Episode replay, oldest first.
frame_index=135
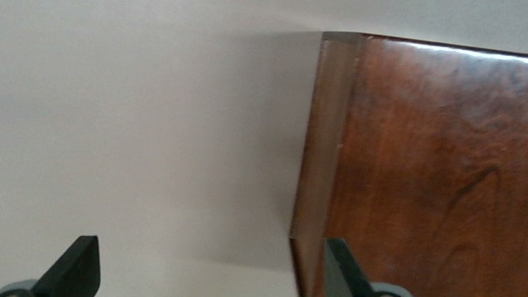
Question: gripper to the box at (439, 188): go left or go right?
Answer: Right.

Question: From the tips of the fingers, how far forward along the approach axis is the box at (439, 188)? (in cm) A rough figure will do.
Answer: About 22 cm.

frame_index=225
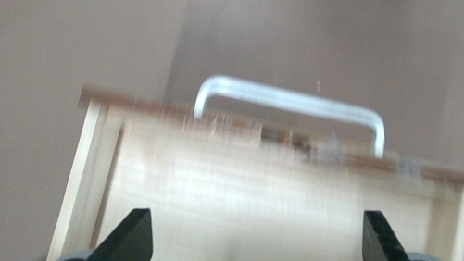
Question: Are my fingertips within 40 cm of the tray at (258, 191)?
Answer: Yes.

